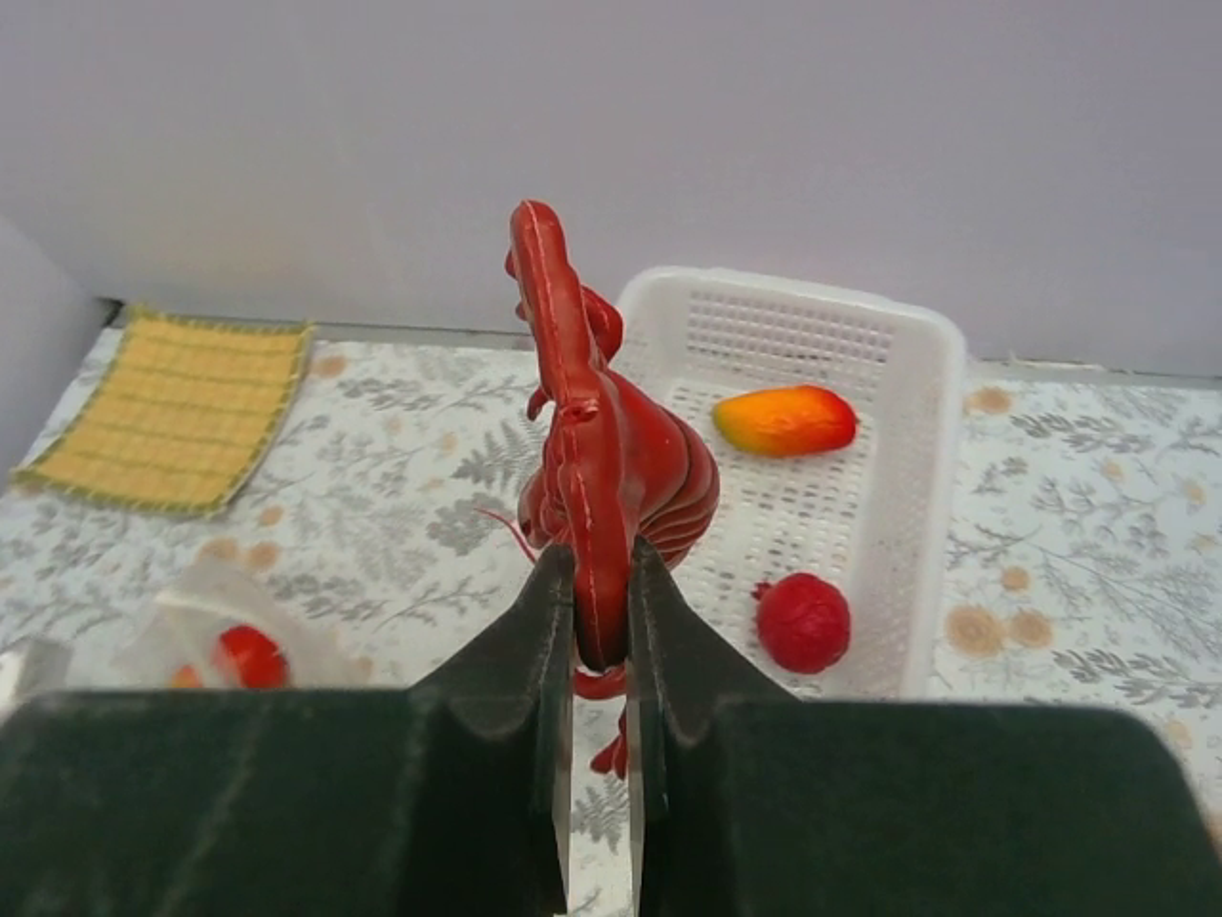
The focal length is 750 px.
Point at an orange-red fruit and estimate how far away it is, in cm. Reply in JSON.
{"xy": [799, 419], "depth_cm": 58.5}
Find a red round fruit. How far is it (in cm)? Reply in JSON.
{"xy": [804, 625], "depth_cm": 49.0}
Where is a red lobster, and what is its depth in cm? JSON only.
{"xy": [625, 472], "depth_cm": 13.9}
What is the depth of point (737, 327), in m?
0.627
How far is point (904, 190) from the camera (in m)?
0.537
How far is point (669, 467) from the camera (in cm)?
16.2
